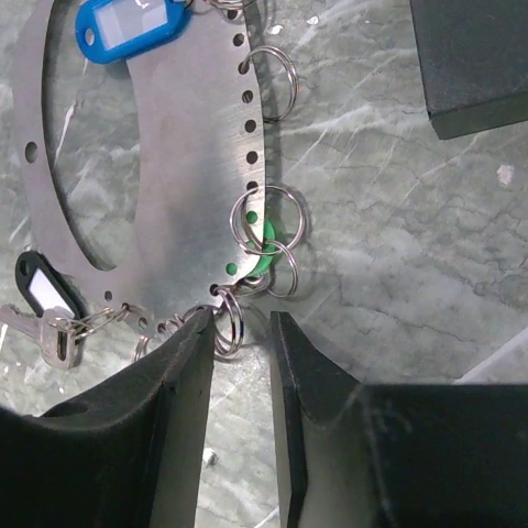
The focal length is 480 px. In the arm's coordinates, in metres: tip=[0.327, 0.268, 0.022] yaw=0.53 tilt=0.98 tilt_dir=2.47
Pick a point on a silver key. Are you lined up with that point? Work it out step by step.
Silver key: pixel (53, 336)
Where the gripper would land, going straight down: (259, 318)
Offset right in the image ≈ -0.098 m
Offset up in the image ≈ -0.012 m
Image right, in the arm's axes = (cos(yaw), sin(yaw)) = (cos(0.53), sin(0.53)) = (0.863, 0.506)
Image up, in the arm's axes = (-sin(yaw), cos(yaw)) = (-0.506, 0.863)
Move = offset right × image right + offset up × image up = -0.098 × (0.863, 0.506) + (-0.012) × (-0.506, 0.863) = (-0.079, -0.060) m
Goal = tip + move = (0.327, 0.268) + (-0.079, -0.060) = (0.248, 0.208) m
Distance to move = √((-0.079)² + (-0.060)²) = 0.099 m
Lined up (within 0.02 m)? 0.099 ≥ 0.02, so no
